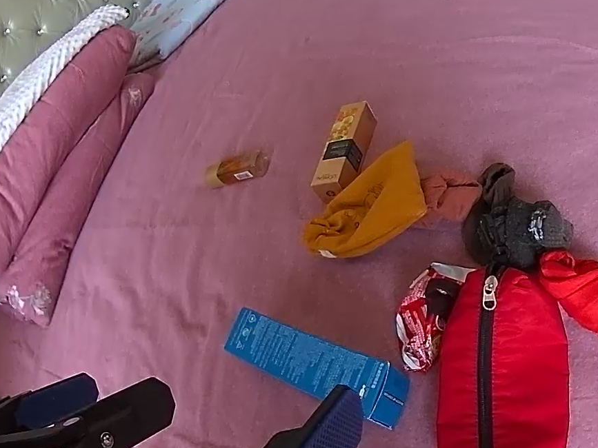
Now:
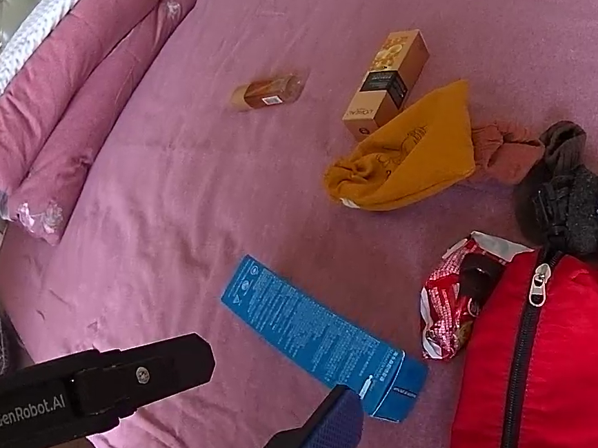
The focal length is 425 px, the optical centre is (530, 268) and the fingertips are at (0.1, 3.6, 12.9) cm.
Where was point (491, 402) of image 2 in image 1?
[465, 395]
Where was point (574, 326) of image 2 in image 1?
[523, 323]
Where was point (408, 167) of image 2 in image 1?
[372, 217]
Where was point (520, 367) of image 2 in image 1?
[484, 363]
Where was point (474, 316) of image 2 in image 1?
[442, 329]
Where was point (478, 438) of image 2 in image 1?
[459, 426]
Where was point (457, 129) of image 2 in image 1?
[409, 181]
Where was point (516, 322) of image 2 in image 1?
[476, 326]
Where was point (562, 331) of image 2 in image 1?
[513, 328]
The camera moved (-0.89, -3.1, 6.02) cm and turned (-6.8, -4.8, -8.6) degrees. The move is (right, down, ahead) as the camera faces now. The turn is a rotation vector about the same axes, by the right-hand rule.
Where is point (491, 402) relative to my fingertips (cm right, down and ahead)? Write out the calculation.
Match in image 1: (465, 395)
Lens distortion: small
Corrected for the turn = (465, 395) rotated by (6.8, 4.8, 8.6) degrees = (488, 333)
Disparity in y = 333 - 402 = -69 px
Pixels from centre = 333 - 268 = 65 px
Depth = (focal length · move down - pixels from centre · move ahead) / disparity = (425 · (-3.1) - 65 · 6.02) / (-69) = (-1317.5 - 391.3) / (-69) = -1708.8 / (-69) = 24.8 cm
Right of the camera ≈ -2.4 cm
Down from the camera ≈ 8.1 cm
Offset = (right, down, depth) - fingertips = (-2.4, 8.1, 24.8) - (0.1, 3.6, 12.9) = (-2.5, 4.5, 11.9) cm
Is that point where the fingertips would close? no
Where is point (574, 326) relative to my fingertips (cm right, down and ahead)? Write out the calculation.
Match in image 1: (523, 323)
Lens distortion: small
Corrected for the turn = (523, 323) rotated by (6.8, 4.8, 8.6) degrees = (554, 273)
Disparity in y = 273 - 326 = -53 px
Pixels from centre = 273 - 268 = 5 px
Depth = (focal length · move down - pixels from centre · move ahead) / disparity = (425 · (-3.1) - 5 · 6.02) / (-53) = (-1317.5 - 30.1) / (-53) = -1347.6 / (-53) = 25.4 cm
Right of the camera = (x - centre x) · depth / focal length = (574 - 530) · 25.4 / 425 = 2.6 cm
Down from the camera = (y - centre y) · depth / focal length = (326 - 268) · 25.4 / 425 = 3.5 cm
Offset = (right, down, depth) - fingertips = (2.6, 3.5, 25.4) - (0.1, 3.6, 12.9) = (2.5, -0.1, 12.5) cm
Is that point where the fingertips would close? no
